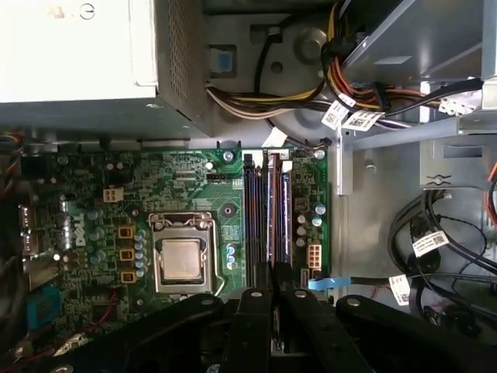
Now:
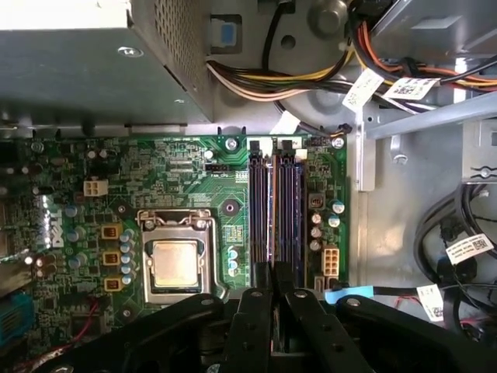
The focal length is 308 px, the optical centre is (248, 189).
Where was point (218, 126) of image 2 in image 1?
[217, 140]
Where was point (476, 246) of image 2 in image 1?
[435, 241]
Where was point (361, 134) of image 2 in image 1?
[340, 146]
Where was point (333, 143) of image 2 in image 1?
[316, 154]
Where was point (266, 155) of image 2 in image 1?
[258, 166]
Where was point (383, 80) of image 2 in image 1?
[355, 102]
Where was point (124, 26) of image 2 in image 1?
[153, 96]
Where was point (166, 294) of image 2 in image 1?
[174, 285]
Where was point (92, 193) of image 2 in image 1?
[111, 200]
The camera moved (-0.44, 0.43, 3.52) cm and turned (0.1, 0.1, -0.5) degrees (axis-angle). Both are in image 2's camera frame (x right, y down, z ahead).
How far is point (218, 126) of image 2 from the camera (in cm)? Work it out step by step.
Match in image 1: (217, 140)
Lens distortion: small
With the camera's turn undone = (217, 140) rotated by (-0.1, -0.1, 0.5) degrees = (217, 140)
Disparity in y = 140 - 126 = 14 px
Pixels from centre = 140 - 189 = -49 px
Depth = (focal length * move down - pixels from centre * move ahead) / disparity = (308 * 0.43 - (-49) * 3.52) / 14 = (132.44 - (-172.48)) / 14 = 304.92 / 14 = 21.8 cm
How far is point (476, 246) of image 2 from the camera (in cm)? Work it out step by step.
Match in image 1: (435, 241)
Lens distortion: small
With the camera's turn undone = (435, 241) rotated by (-0.1, -0.1, 0.5) degrees = (434, 243)
Disparity in x = 434 - 476 = -42 px
Pixels from centre = 434 - 248 = 186 px
Depth = (focal length * move right - pixels from centre * move ahead) / disparity = (308 * (-0.44) - 186 * 3.52) / (-42) = (-135.52 - 654.72) / (-42) = -790.24 / (-42) = 18.8 cm
